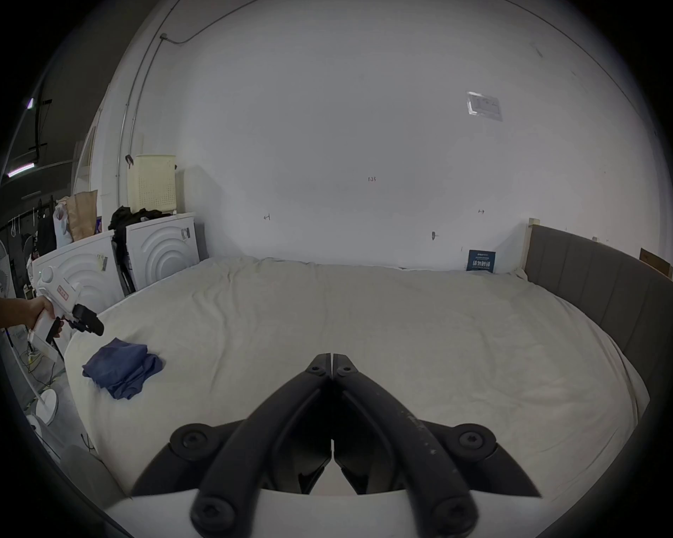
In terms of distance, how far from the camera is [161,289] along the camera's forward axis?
0.696 meters

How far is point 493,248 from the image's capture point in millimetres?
894

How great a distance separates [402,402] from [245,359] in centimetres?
33.6

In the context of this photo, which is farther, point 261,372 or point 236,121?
point 236,121

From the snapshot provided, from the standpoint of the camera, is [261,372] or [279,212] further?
[279,212]

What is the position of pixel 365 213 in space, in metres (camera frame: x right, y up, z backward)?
(0.154, 0.291, -1.027)

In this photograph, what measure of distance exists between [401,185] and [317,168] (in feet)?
1.510

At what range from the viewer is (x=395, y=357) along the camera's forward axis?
0.401 meters

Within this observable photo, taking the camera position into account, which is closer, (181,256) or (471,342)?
(471,342)

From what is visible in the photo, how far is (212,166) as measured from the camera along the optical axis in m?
1.162

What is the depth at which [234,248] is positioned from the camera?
51.37 inches

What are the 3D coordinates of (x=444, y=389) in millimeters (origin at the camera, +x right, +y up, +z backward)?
(206, -229, -300)

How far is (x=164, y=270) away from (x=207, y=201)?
23.86 inches

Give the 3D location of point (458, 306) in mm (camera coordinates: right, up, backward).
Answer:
(408, -124, -587)

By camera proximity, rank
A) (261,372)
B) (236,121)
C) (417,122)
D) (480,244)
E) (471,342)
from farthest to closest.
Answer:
(236,121) → (480,244) → (417,122) → (471,342) → (261,372)

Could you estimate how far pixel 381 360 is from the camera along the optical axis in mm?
394

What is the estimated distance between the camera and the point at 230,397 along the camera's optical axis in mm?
288

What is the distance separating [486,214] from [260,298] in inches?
45.60

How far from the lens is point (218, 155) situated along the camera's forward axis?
112.4cm

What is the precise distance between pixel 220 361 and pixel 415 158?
1135 millimetres

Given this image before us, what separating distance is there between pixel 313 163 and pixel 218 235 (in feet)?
2.899

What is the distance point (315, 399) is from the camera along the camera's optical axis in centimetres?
7.0

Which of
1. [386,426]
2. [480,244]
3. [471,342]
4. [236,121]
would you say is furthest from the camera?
[236,121]
